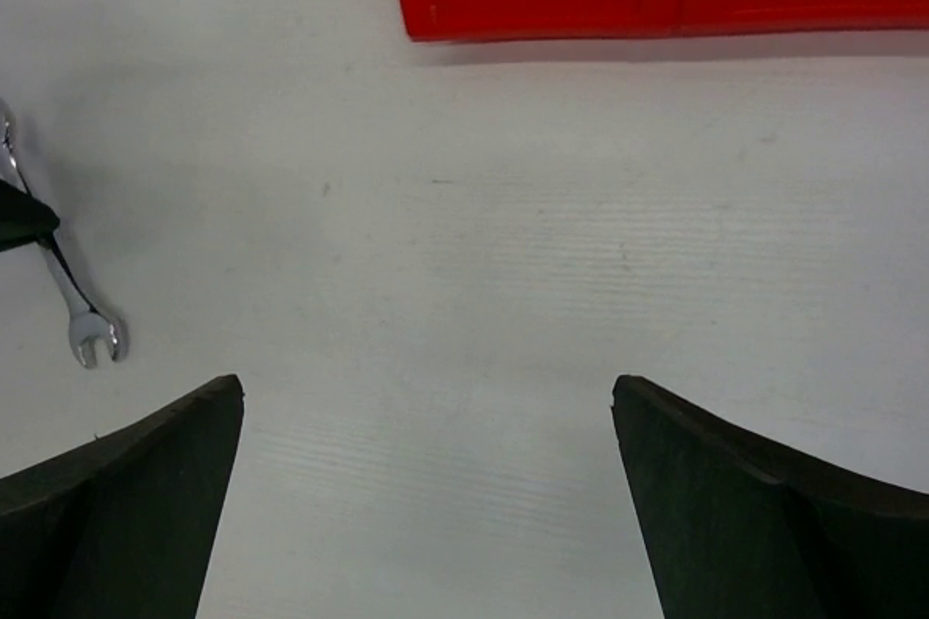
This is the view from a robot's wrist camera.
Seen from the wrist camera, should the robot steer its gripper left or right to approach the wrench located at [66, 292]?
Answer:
left
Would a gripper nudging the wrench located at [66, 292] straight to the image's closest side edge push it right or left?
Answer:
left
